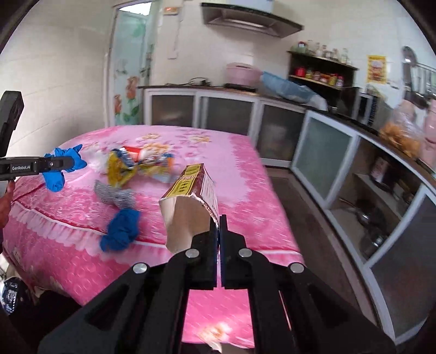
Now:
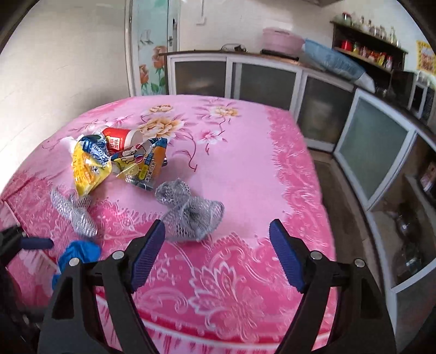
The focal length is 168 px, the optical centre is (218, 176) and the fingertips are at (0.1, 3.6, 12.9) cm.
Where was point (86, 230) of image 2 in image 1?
[132, 203]
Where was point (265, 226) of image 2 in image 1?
[237, 197]
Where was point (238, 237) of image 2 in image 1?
[222, 203]
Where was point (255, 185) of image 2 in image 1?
[227, 179]
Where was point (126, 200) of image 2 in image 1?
[148, 190]
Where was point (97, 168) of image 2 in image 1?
[125, 170]
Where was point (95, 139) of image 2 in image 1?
[122, 152]
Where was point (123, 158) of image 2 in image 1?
[145, 164]
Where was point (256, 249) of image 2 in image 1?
[234, 207]
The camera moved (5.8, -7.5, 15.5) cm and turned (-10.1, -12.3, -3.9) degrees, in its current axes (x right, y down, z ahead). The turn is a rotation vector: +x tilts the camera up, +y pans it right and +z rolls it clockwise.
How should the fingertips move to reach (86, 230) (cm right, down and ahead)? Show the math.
Match in image 1: (132, 203)
Lens distortion: too large to triangulate
Depth by eye ≈ 14.4 cm
Right of the camera ≈ -15.6 cm
Down from the camera ≈ 6.3 cm
From the fingertips = (right, down, depth) − fingertips = (-15.6, 6.3, 14.4) − (0.1, 3.6, 12.9) = (-15.7, 2.7, 1.5) cm
Between the fingers? no
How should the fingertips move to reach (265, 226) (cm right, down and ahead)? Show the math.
Match in image 1: (237, 197)
Lens distortion: small
With the camera's turn undone = (237, 197) rotated by (10.1, 12.3, 3.9) degrees = (274, 170)
Disparity in y = 170 − 226 = -56 px
Pixels from centre = 170 − 176 = -6 px
Depth = (focal length × move down − pixels from centre × move ahead) / disparity = (168 × (-7.5) − (-6) × 15.5) / (-56) = (-1260 − (-93)) / (-56) = -1167 / (-56) = 20.8 cm
Right of the camera ≈ 6.2 cm
Down from the camera ≈ 6.5 cm
From the fingertips = (right, down, depth) − fingertips = (6.2, 6.5, 20.8) − (0.1, 3.6, 12.9) = (6.1, 2.9, 7.9) cm
Between the fingers? no
